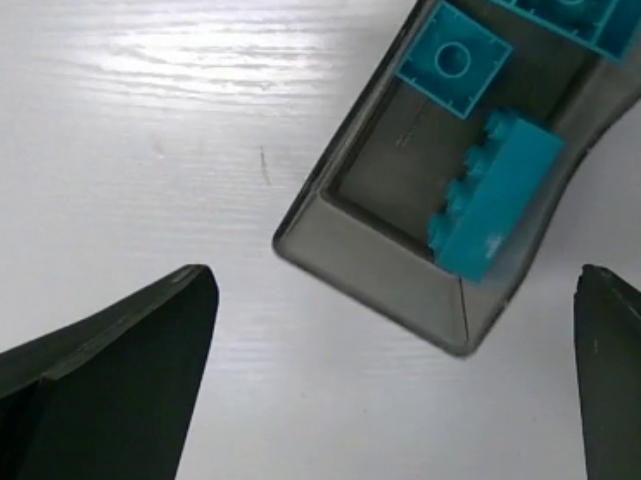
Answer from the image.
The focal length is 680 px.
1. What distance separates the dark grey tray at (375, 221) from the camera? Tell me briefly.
Somewhere near 29 cm.
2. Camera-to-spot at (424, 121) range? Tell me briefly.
About 27 cm from the camera.
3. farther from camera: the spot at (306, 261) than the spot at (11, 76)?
no
